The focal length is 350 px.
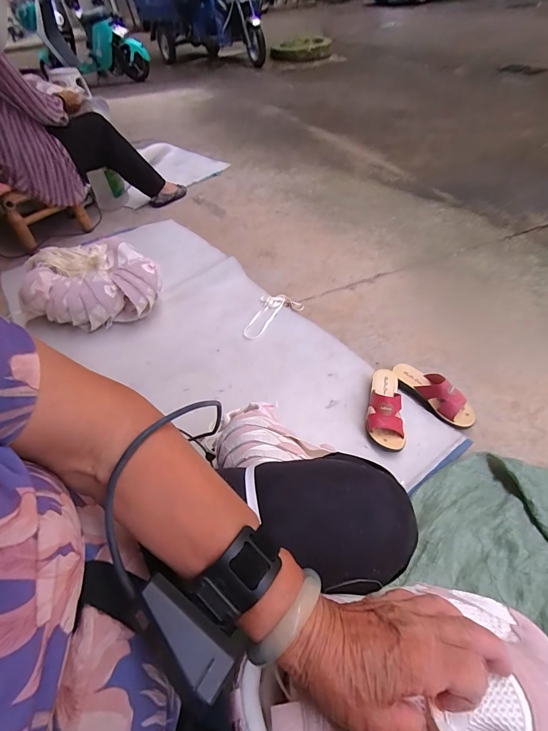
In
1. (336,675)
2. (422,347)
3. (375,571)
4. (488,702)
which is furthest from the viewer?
(422,347)

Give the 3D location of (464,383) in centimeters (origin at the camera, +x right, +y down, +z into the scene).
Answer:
(51.1, 4.9, 93.3)

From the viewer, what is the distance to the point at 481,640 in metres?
0.228

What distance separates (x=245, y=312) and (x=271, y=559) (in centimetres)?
101.1

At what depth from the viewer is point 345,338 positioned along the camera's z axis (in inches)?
43.49

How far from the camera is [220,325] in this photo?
1.141m

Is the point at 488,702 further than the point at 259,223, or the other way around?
the point at 259,223

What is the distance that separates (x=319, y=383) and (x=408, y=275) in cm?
63.0

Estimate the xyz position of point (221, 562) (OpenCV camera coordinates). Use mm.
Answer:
(-34, 127, 225)

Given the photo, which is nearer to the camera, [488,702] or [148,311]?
[488,702]

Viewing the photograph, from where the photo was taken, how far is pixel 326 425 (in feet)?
2.864

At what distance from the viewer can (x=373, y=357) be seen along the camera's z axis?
3.417 feet

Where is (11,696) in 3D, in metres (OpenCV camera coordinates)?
(-0.112, 0.142, 0.149)

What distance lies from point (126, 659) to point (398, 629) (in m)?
0.182

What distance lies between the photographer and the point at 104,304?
1.073m

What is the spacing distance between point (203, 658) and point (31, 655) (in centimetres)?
8.7

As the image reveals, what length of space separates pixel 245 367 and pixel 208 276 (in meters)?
0.530

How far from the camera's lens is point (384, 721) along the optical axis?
8.00 inches

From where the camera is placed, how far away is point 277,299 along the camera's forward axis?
1217mm

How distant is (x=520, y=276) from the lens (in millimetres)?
1294

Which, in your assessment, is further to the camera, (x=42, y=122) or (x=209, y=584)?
(x=42, y=122)

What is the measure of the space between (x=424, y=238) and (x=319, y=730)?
1613 millimetres

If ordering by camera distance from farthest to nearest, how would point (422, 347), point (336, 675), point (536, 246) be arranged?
1. point (536, 246)
2. point (422, 347)
3. point (336, 675)
